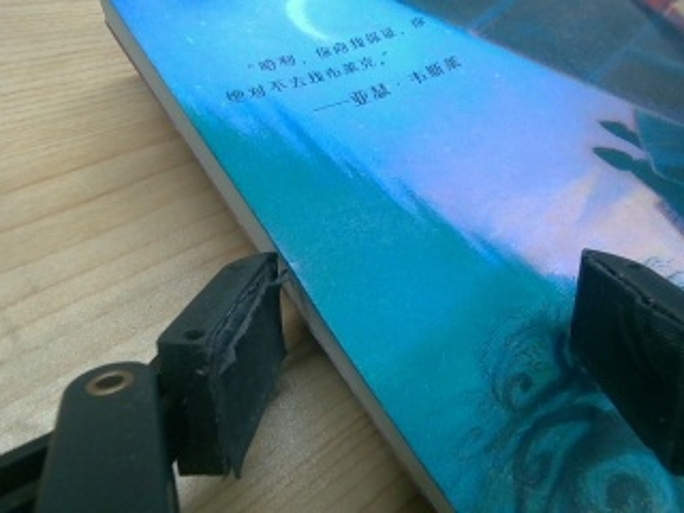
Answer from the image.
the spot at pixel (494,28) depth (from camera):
0.15 metres.
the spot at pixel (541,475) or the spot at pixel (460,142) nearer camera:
The spot at pixel (541,475).
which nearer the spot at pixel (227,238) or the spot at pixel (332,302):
The spot at pixel (332,302).
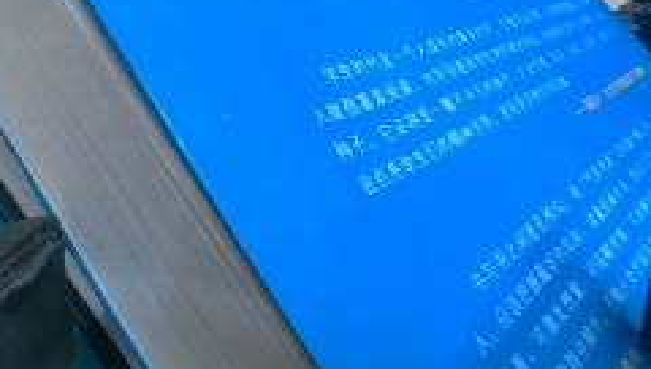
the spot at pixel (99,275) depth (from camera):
0.08 metres.
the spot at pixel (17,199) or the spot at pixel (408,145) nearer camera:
The spot at pixel (408,145).
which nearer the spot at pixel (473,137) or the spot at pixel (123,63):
The spot at pixel (123,63).
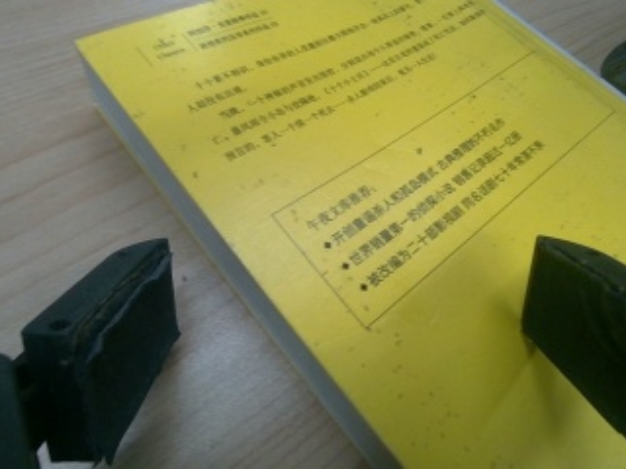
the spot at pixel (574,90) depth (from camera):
0.15 metres.
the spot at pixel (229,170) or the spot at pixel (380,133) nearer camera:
The spot at pixel (229,170).
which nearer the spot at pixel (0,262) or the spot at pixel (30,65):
The spot at pixel (0,262).
